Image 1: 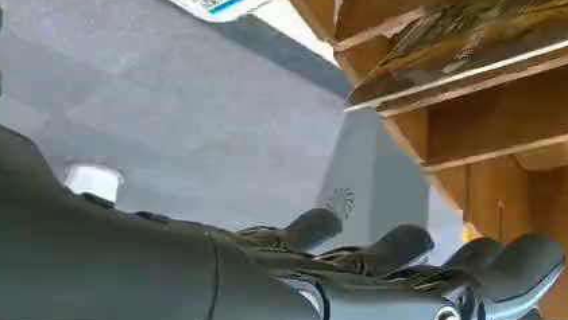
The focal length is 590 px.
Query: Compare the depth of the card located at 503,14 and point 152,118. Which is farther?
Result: Between the card located at 503,14 and point 152,118, the greater distance from the camera belongs to point 152,118.
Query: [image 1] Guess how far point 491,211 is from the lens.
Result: Measured from the camera, point 491,211 is 21 centimeters away.
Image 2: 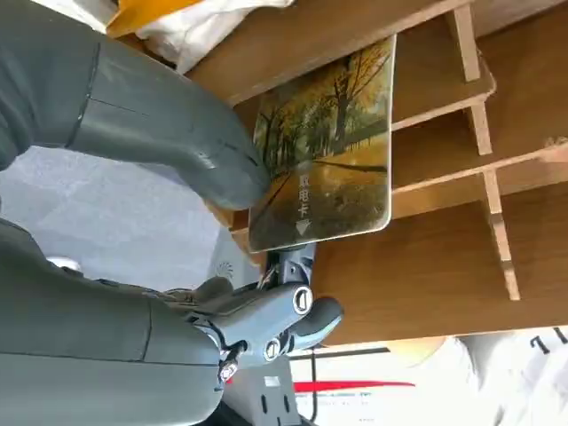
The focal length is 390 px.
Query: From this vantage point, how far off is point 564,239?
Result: From where the picture was taken, point 564,239 is about 18 centimeters away.
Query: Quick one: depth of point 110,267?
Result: From the viewpoint of this photo, point 110,267 is 287 centimeters away.
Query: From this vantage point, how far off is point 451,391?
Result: The photo places point 451,391 at a depth of 66 centimeters.
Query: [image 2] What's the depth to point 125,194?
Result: From the lens, point 125,194 is about 187 centimeters away.
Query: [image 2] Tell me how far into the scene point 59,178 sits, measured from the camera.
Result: Measured from the camera, point 59,178 is 172 centimeters away.
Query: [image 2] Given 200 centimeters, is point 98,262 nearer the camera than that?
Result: no
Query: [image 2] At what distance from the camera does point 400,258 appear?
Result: From the lens, point 400,258 is about 22 centimeters away.
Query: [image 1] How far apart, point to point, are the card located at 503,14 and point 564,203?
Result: Point 564,203 lies at a distance from the card located at 503,14 of about 14 centimeters.
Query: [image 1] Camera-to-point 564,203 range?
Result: Seen from the camera, point 564,203 lies at a depth of 22 centimeters.
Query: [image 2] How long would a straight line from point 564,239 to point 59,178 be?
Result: A straight line from point 564,239 to point 59,178 would be 194 centimeters long.
